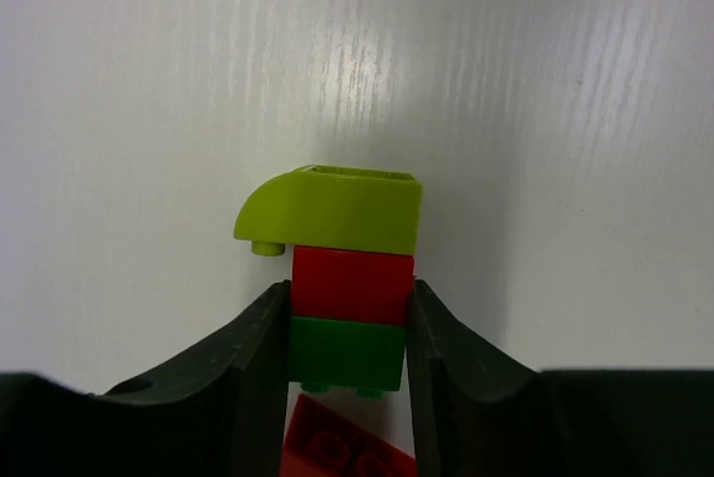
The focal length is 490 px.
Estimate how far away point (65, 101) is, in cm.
15.2
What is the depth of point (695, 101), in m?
0.147
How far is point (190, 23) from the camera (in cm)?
14.6
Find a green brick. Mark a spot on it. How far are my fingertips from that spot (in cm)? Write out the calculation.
Where the fingertips would meet: at (349, 293), depth ≈ 14.9 cm
Green brick: at (332, 353), depth ≈ 13.1 cm
Forward = object depth - fingertip depth = 13.1 - 14.9 = -1.8 cm
Right of the fingertips ≈ -0.4 cm
Down from the fingertips ≈ 1.4 cm
Straight-line distance = √(forward² + right² + down²) = √((-1.8)² + (-0.4)² + 1.4²) = 2.3 cm
